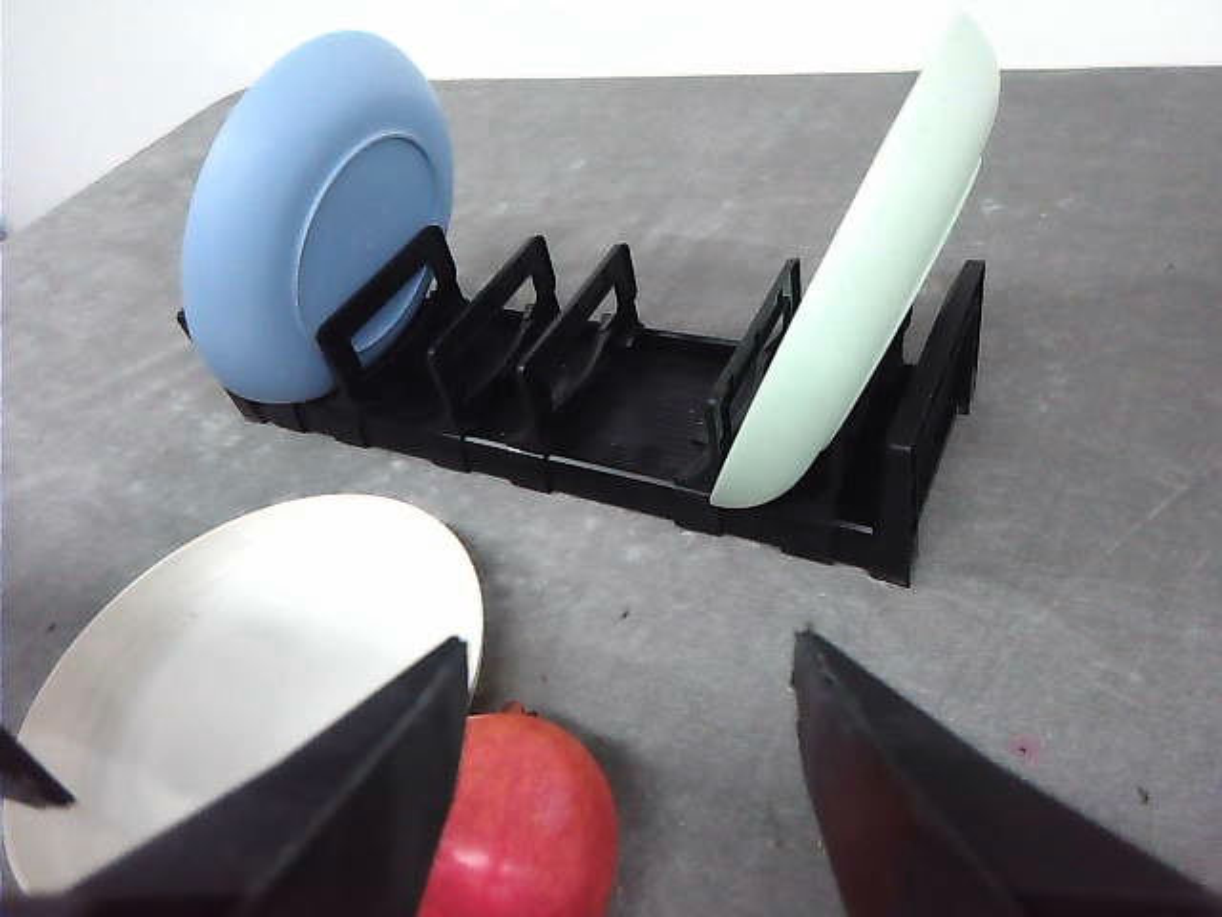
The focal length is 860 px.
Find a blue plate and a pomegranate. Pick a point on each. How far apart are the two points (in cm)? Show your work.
Blue plate: pixel (316, 201), depth ~ 39.4 cm
Pomegranate: pixel (520, 820), depth ~ 24.5 cm
Offset in the image plane ~ 24.6 cm
Depth offset = 39.4 - 24.5 = 14.9 cm
Distance = sqrt(offset in the image plane**2 + depth offset**2) = sqrt(24.6**2 + 14.9**2) = 28.8 cm
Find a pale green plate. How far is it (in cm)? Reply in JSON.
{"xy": [869, 258], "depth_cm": 24.4}
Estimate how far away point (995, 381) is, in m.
0.419
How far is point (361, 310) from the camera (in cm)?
45.8
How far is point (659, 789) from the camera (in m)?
0.313
